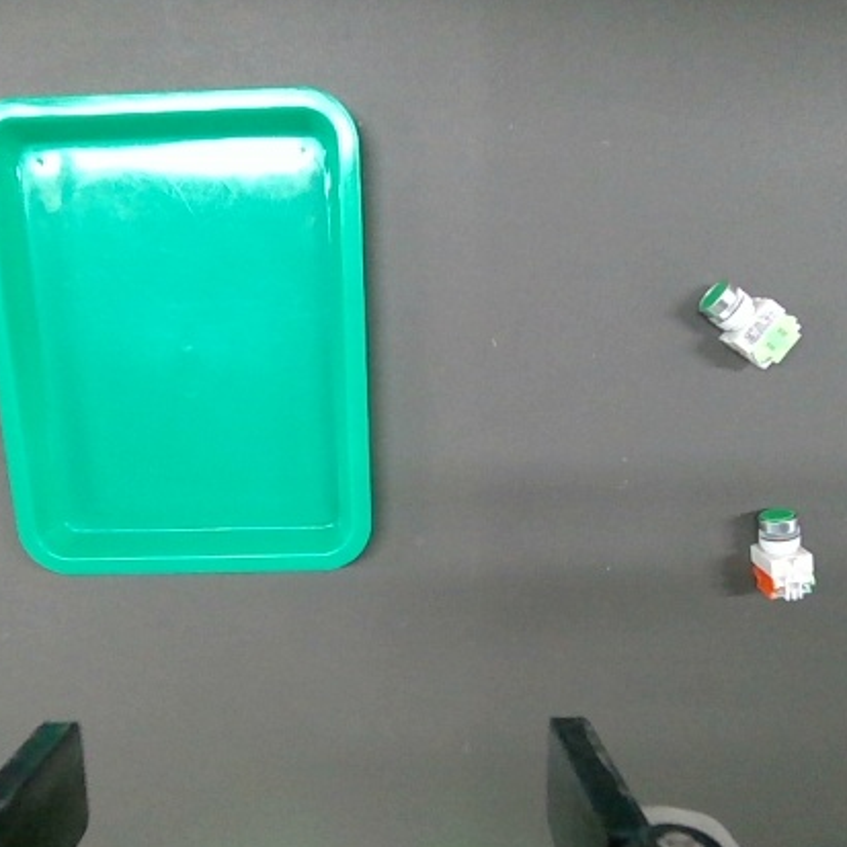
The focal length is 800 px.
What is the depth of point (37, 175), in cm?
55.3
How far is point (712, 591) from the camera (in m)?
0.617
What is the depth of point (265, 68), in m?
0.531
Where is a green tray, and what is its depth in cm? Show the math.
Position in the image: (169, 238)
Opposite edges: (159, 95), (177, 571)
Size in pixels = sqrt((177 - 159)^2 + (571 - 95)^2) = 476 px
True size ≈ 33.0 cm
Distance = focal length * true size / size in pixels = 800 * 33.0 / 476 = 55.5 cm
